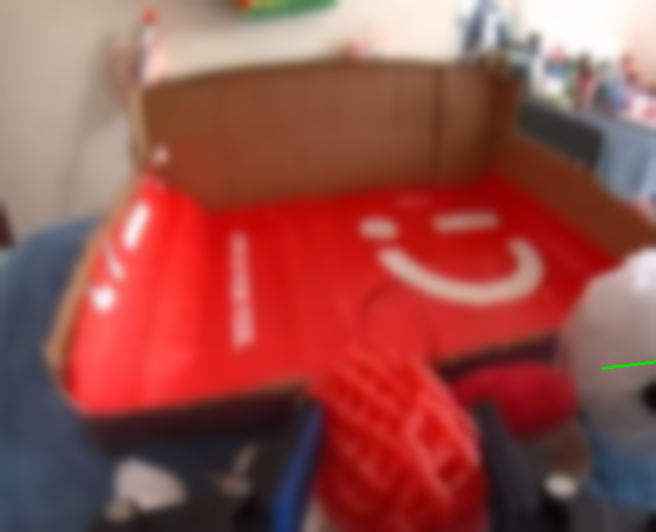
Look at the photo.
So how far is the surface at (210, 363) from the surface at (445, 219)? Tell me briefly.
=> ~247mm
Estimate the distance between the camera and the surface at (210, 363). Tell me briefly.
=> Close to 213mm.
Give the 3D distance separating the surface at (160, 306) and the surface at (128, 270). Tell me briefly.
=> About 39mm.
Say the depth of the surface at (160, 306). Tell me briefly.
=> Around 235mm.
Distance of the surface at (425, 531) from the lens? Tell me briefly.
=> It's about 78mm away.
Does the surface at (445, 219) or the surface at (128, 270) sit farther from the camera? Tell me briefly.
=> The surface at (445, 219) sits farther back.
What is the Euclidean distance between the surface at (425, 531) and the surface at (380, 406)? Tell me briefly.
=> Around 35mm, point to point.
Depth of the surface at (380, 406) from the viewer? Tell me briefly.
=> About 101mm from the camera.
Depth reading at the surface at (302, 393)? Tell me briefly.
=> 151mm.
